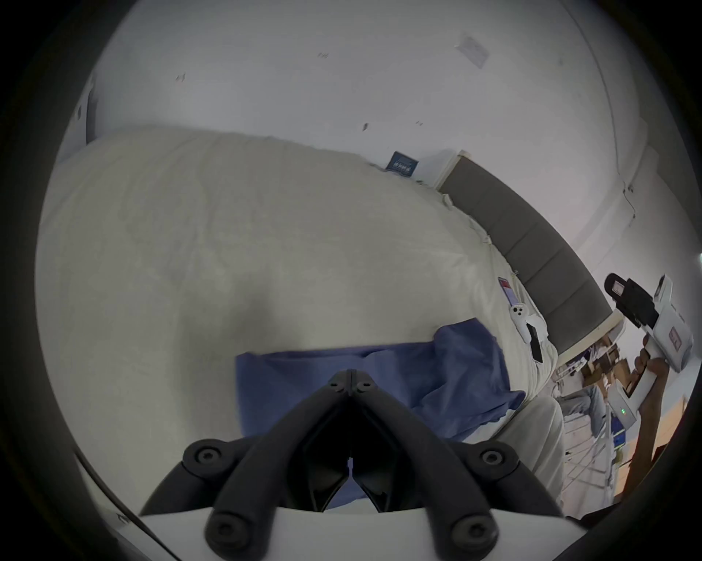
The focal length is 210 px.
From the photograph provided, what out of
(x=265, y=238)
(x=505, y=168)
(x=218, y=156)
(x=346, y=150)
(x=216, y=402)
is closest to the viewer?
(x=216, y=402)

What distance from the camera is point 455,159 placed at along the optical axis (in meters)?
1.02

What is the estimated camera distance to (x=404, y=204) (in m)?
0.67

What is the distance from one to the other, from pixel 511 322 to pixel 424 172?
1.03 metres

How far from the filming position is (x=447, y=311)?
0.40 m

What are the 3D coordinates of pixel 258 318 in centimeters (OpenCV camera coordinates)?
(-11.3, 4.5, 23.3)

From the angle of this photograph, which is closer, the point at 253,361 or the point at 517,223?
the point at 253,361

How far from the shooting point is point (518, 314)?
51.3 centimetres

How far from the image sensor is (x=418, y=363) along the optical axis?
28.2 centimetres

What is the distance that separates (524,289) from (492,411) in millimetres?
639

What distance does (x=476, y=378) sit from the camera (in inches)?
10.36

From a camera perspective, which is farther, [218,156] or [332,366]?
[218,156]

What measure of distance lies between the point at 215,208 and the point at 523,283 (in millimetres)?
1022

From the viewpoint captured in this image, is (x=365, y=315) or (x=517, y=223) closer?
(x=365, y=315)

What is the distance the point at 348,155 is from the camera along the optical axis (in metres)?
0.91

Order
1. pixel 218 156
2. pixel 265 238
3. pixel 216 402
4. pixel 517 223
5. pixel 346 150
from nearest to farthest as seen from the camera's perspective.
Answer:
pixel 216 402 → pixel 265 238 → pixel 218 156 → pixel 517 223 → pixel 346 150

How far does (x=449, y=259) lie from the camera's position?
0.55m

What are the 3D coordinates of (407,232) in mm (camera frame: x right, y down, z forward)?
(151, -134, 541)

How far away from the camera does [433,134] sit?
942 mm

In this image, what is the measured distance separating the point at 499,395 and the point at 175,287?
0.50m

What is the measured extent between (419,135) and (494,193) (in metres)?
0.53

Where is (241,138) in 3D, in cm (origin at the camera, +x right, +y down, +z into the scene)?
(-43.1, -56.3, 61.3)

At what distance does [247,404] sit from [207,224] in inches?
11.15
